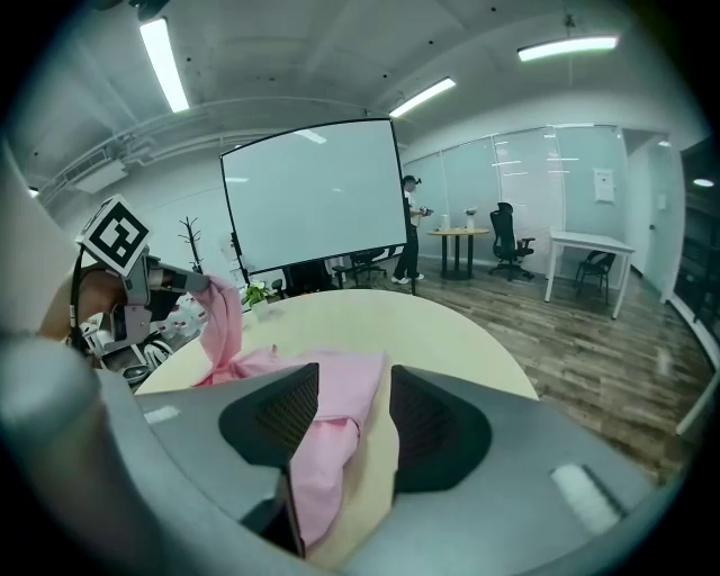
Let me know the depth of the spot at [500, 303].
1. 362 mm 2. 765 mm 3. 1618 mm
3. 1618 mm
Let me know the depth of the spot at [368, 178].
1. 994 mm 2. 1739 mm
1. 994 mm
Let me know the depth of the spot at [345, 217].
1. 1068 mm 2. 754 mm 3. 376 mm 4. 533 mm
1. 1068 mm
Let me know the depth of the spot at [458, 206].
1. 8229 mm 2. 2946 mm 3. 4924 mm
2. 2946 mm
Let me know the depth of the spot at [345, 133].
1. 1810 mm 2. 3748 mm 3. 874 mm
3. 874 mm
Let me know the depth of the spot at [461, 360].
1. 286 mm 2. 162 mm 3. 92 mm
1. 286 mm
